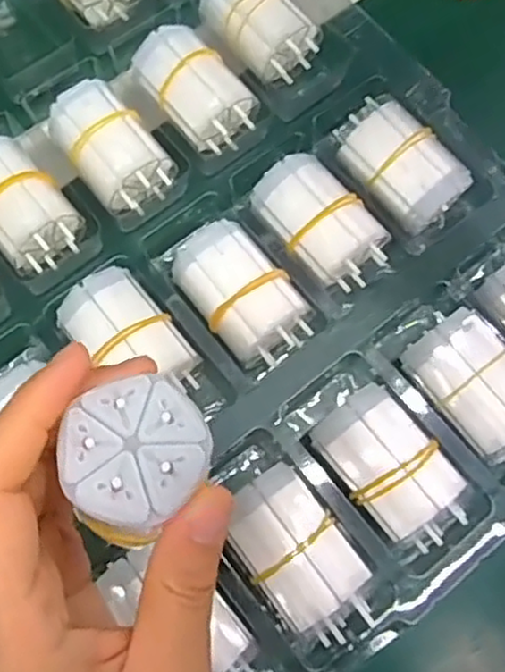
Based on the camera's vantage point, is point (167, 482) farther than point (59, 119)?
No

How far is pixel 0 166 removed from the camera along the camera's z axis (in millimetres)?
301

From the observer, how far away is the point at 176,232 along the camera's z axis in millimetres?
342

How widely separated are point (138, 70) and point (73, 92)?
0.04 meters

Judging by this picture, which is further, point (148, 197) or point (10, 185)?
point (148, 197)

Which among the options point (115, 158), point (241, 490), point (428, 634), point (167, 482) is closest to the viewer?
point (167, 482)

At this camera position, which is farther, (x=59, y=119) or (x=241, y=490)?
(x=59, y=119)

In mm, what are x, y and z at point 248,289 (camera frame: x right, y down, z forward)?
(-3, -20, 291)

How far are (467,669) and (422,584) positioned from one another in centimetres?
19.7

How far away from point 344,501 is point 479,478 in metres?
0.06

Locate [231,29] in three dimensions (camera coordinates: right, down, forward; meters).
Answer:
(-0.011, -0.157, 0.343)

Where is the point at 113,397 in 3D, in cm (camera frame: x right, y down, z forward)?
(-3.7, 1.6, 17.9)

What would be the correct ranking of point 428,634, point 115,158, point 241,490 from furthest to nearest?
point 428,634
point 115,158
point 241,490

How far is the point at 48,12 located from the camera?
37.4cm

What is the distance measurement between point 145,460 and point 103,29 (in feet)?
0.94

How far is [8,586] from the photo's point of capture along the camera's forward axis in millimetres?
162

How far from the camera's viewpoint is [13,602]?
0.532 feet

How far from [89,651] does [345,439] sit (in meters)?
0.14

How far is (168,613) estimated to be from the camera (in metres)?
0.18

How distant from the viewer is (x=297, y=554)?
26.3 cm

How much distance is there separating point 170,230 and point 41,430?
187 millimetres

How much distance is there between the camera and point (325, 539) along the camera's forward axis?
0.27 m

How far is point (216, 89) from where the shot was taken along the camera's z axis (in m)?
0.32
